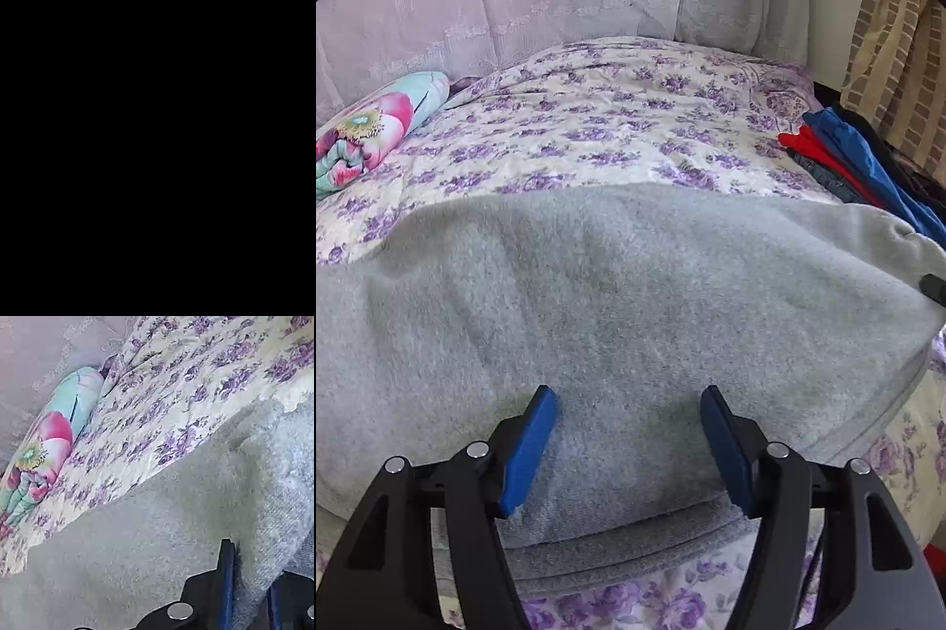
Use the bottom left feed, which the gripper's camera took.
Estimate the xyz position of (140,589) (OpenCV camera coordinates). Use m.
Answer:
(-0.012, 0.064, 0.174)

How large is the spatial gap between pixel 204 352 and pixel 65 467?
16.34 inches

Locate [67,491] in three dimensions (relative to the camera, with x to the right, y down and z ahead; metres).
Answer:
(-0.176, 0.036, 0.618)

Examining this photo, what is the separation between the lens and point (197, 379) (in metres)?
0.453

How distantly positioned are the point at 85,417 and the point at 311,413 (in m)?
0.813

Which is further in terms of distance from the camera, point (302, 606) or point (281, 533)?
point (281, 533)

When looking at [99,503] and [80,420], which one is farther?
[80,420]

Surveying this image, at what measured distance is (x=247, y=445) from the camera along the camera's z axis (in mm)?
132

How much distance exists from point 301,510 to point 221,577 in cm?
3.7

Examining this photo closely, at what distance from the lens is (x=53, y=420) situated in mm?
805

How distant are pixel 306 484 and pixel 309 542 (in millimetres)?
23

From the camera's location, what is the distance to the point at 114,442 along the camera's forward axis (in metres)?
0.578

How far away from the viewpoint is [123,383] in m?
0.823

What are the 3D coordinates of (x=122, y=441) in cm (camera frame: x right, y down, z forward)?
(-5.8, -5.1, 53.4)

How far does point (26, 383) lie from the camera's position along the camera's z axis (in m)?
1.048

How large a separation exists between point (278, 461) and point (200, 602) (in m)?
0.059

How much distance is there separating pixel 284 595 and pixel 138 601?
0.107 metres

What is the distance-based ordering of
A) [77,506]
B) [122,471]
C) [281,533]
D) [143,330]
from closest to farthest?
[281,533] < [122,471] < [77,506] < [143,330]

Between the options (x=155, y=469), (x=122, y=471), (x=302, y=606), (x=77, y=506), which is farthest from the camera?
(x=77, y=506)

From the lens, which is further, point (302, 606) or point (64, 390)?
point (64, 390)

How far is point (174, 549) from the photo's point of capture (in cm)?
17.4

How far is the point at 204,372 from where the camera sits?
0.453 m

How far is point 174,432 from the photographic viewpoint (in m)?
0.390
